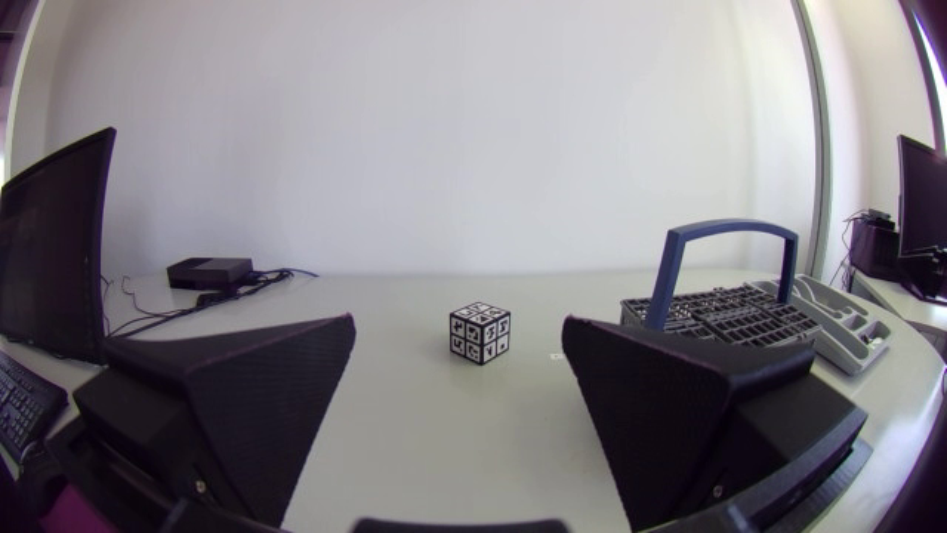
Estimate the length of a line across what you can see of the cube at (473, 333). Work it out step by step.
Real size ≈ 8.1 cm
Edges: (450, 333), (509, 333)
Apparent size = 509 − 450 = 59 px
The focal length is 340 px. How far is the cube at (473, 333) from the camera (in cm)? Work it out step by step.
Depth = focal length × real size ÷ apparent size = 340 × 8.1 ÷ 59 = 46.7 cm
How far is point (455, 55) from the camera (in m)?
0.713
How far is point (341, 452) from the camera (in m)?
0.259
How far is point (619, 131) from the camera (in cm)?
75.4
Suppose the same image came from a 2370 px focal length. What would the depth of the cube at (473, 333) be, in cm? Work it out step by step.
Depth = focal length × real size ÷ apparent size = 2370 × 8.1 ÷ 59 = 325.4 cm
